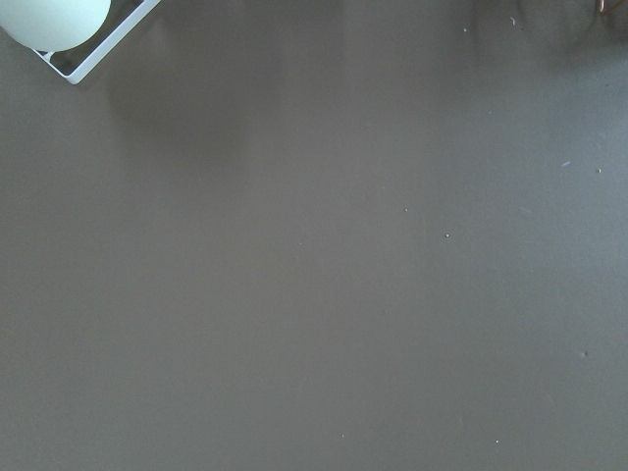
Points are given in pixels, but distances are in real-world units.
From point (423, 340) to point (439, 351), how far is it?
0.055 feet

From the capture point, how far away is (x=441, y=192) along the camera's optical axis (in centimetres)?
39.5

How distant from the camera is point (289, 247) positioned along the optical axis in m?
0.38

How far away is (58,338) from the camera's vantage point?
0.36 meters

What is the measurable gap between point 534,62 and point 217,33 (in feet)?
0.92

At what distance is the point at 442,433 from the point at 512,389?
0.236ft

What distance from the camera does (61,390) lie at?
1.183 feet

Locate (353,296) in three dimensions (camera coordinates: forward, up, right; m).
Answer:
(0.384, -0.049, 0.033)

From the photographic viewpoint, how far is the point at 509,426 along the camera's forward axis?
1.278 feet

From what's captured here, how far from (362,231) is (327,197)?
0.04 meters

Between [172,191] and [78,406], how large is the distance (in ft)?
0.61

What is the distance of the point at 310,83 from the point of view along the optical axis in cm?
39.1

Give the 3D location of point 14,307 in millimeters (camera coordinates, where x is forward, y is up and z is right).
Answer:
(361, -55, -238)

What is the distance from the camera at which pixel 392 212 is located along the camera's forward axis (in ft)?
1.28

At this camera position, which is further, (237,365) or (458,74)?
(458,74)

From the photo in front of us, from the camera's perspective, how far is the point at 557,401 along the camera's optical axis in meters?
0.39

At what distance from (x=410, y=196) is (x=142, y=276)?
9.17 inches

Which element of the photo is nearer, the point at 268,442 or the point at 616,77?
the point at 268,442

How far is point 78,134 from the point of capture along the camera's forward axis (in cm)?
37.2

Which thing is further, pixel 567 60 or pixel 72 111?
pixel 567 60

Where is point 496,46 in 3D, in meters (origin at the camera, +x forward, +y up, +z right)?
(0.407, 0.171, 0.162)
